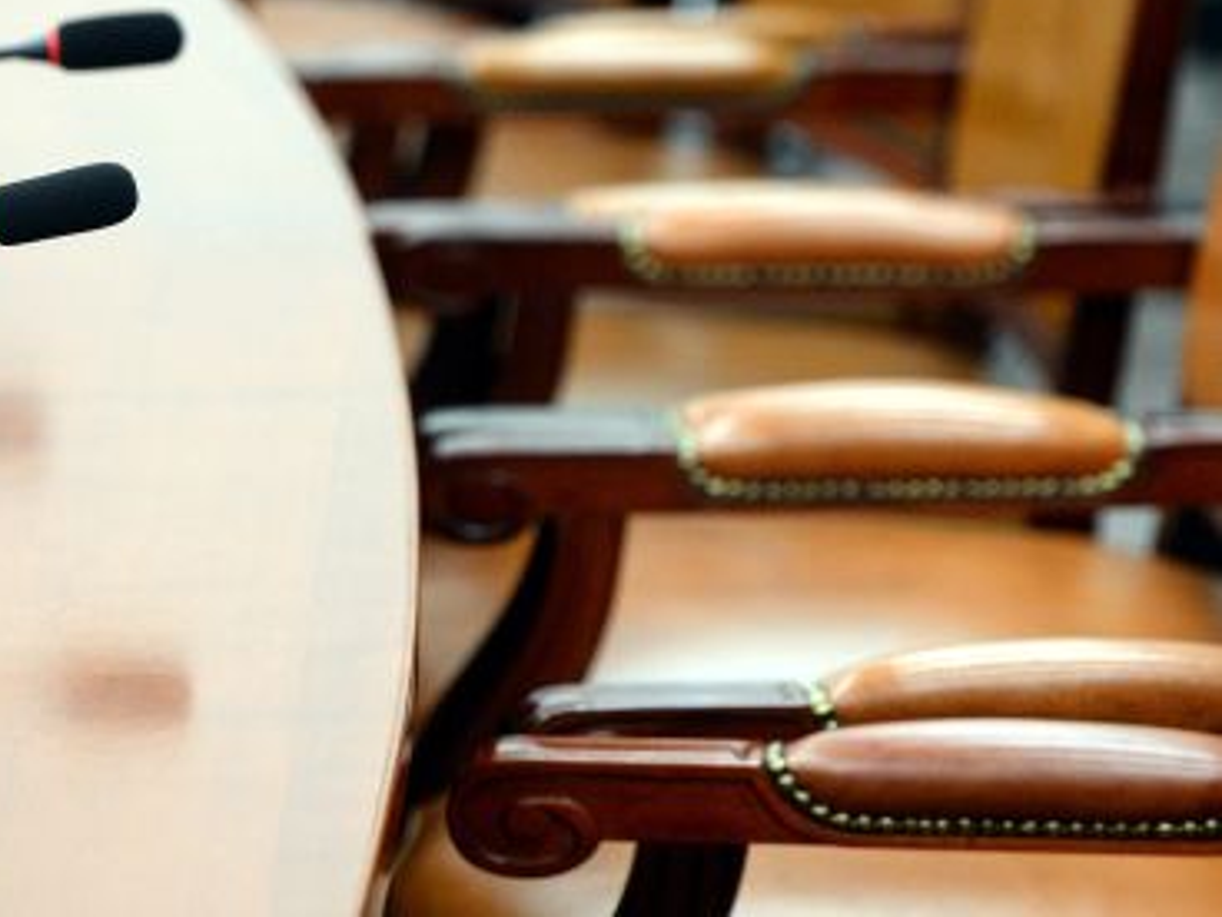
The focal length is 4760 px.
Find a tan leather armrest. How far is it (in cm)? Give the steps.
Position in the image: (901, 443)
Edges: (682, 440), (1140, 443)
Span in the image = √((1140 - 682)² + (443 - 440)²) = 458 px
Physical span ≈ 22.3 cm
Depth = focal length · physical span / span in the image = 4760 · 22.3 / 458 = 231.8 cm
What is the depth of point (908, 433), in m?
2.31
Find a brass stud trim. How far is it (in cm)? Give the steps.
Position in the image: (901, 486)
Edges: (682, 473), (1130, 480)
Span in the image = √((1130 - 682)² + (480 - 473)²) = 448 px
Physical span ≈ 21.7 cm
Depth = focal length · physical span / span in the image = 4760 · 21.7 / 448 = 230.6 cm
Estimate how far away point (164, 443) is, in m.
2.08
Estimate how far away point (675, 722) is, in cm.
205.5
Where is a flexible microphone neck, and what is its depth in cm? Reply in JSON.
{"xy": [51, 48], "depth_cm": 218.6}
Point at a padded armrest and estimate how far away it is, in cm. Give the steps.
Position in the image: (778, 240)
Edges: (373, 234), (1197, 240)
Span in the image = √((1197 - 373)² + (240 - 234)²) = 824 px
Physical span ≈ 45.3 cm
Depth = focal length · physical span / span in the image = 4760 · 45.3 / 824 = 261.7 cm
